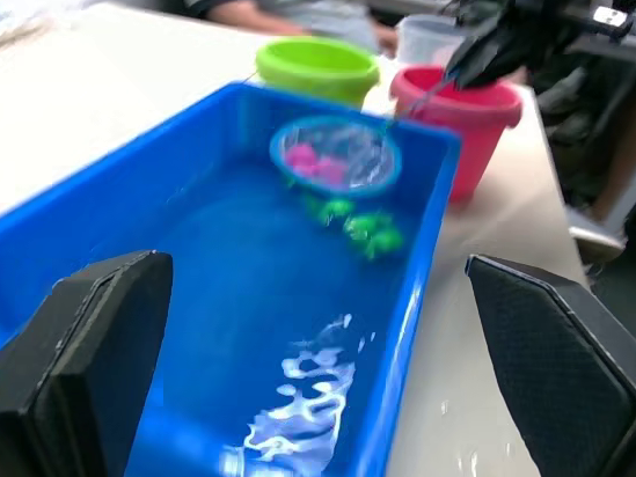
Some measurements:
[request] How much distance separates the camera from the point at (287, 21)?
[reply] 101.1 centimetres
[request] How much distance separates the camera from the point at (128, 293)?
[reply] 7.0 centimetres
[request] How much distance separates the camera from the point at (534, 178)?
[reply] 48.0 centimetres
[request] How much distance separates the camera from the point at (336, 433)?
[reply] 21.6 centimetres
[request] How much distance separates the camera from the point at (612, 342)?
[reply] 6.2 centimetres
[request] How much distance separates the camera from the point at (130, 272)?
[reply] 7.5 centimetres
